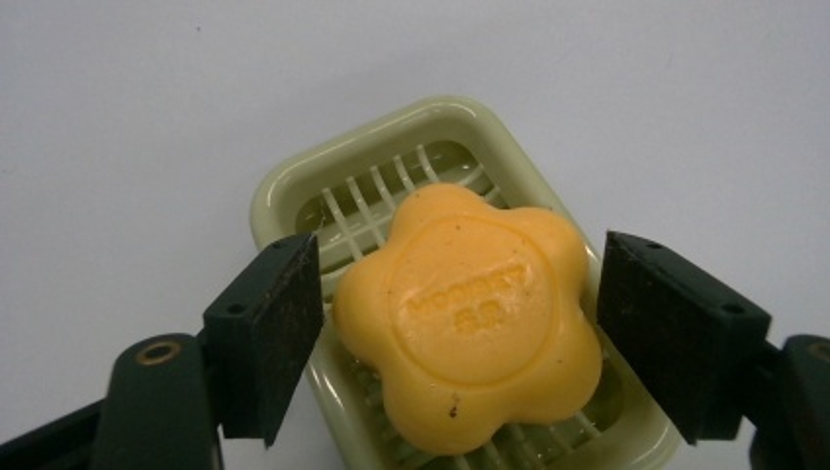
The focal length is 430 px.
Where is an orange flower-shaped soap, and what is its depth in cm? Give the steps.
Position in the image: (459, 318)
Opposite edges: (426, 186), (506, 422)
Apparent span = √((506 − 426)² + (422 − 186)²) = 249 px
Actual span ≈ 5.4 cm
Depth = focal length × actual span / apparent span = 430 × 5.4 / 249 = 9.3 cm
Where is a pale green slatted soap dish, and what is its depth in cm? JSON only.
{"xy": [333, 192], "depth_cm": 14.2}
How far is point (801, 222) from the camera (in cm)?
15.4
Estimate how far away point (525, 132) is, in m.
0.17
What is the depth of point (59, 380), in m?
0.14
